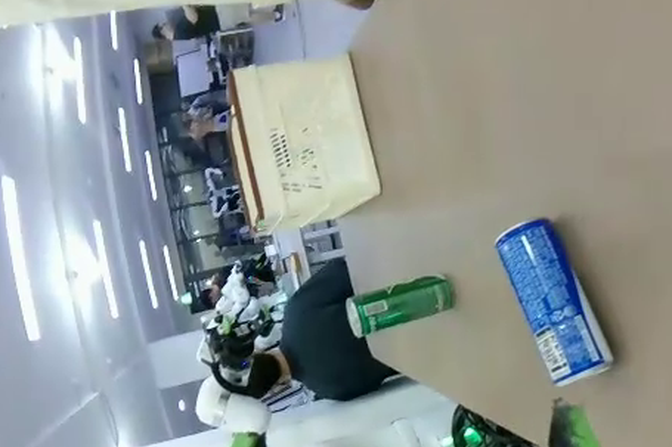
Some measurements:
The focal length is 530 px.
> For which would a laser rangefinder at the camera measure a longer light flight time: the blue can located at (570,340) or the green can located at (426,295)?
the green can
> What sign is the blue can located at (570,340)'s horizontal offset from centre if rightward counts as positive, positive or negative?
positive
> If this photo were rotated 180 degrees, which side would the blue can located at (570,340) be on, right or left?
left
